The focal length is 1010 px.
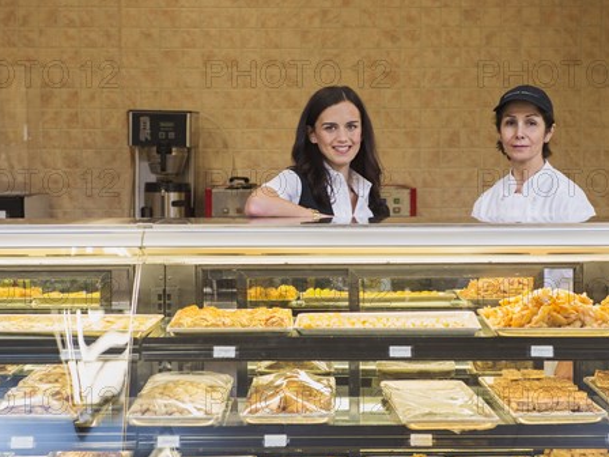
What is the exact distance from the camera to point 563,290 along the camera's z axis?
327 centimetres

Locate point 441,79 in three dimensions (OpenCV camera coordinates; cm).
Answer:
(118, -128, 873)

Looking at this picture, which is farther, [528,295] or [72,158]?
[72,158]

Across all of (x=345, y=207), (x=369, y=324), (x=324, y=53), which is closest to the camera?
(x=369, y=324)

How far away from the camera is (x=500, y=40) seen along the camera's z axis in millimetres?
8680

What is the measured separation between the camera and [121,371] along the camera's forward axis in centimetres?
316

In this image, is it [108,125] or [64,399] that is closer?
[64,399]

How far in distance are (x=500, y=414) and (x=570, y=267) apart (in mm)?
525

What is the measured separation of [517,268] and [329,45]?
5.73 meters

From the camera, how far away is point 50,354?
3187mm

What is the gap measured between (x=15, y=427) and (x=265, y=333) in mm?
851

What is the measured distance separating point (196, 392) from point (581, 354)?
1.22 meters

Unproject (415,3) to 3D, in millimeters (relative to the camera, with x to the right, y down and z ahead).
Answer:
(948, -1924, 8697)

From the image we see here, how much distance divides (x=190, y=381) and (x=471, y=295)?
96 cm

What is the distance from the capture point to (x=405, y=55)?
8.73m

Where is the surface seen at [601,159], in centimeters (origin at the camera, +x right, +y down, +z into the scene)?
(257, -60, 872)

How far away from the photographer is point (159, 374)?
3311 millimetres

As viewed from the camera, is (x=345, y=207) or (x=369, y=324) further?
(x=345, y=207)

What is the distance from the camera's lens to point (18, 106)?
332 inches

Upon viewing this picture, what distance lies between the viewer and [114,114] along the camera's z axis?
877cm

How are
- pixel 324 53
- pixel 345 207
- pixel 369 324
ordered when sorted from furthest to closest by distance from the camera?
1. pixel 324 53
2. pixel 345 207
3. pixel 369 324

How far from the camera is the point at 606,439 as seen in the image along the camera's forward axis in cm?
322

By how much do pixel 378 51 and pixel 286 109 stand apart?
938 mm
